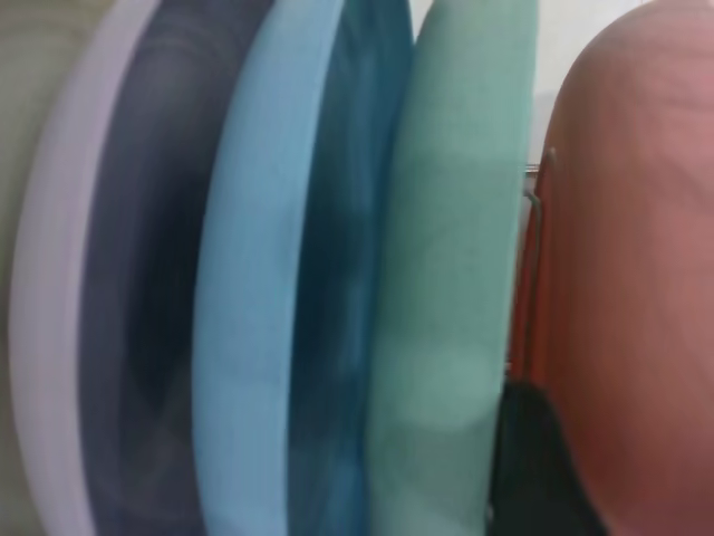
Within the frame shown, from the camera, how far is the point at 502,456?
10.2 centimetres

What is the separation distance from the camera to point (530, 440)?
0.103 meters

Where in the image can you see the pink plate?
[636, 279]

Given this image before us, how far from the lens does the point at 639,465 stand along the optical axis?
124mm

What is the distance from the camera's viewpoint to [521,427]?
106mm

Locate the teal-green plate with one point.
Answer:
(457, 279)

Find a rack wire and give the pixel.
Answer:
(536, 212)

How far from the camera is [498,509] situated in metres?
0.088
